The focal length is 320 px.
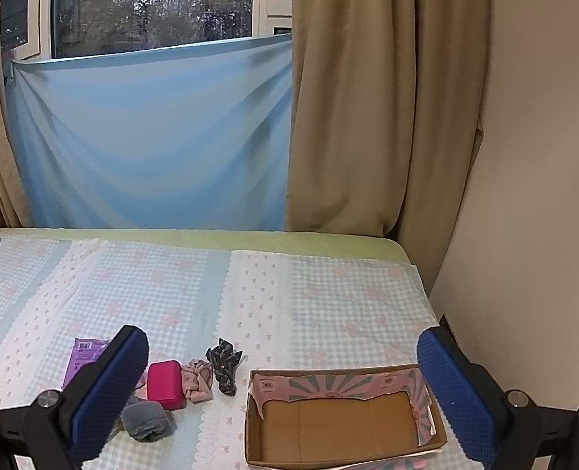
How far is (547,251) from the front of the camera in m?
0.523

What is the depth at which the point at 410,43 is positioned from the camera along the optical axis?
2.296 feet

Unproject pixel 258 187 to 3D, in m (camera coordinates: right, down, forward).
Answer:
(-0.114, -0.174, 1.162)

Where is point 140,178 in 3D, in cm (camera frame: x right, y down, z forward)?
(-56.1, -21.6, 110.4)

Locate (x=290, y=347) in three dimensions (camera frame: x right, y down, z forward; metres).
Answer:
(0.002, 0.237, 0.649)

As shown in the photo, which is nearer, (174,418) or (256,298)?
(174,418)

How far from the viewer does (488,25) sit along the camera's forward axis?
641mm

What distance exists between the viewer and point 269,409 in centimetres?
52.0

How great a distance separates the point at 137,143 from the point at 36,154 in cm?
49.8

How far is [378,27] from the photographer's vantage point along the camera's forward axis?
669 millimetres

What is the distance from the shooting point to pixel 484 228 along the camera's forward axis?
2.549ft

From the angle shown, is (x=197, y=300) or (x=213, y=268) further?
(x=213, y=268)

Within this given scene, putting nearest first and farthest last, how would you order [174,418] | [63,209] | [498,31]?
[174,418] < [498,31] < [63,209]

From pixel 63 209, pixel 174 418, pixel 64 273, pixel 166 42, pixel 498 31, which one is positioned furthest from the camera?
pixel 63 209

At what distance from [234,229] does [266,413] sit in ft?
2.703

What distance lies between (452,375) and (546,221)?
2.249ft

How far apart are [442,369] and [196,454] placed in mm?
523

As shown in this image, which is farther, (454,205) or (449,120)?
(454,205)

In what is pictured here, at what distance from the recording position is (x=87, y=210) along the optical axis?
1151 millimetres

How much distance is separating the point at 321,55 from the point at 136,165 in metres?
0.764

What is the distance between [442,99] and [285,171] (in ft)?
1.955

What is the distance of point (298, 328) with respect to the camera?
2.279 ft

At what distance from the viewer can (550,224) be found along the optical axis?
1.699 ft
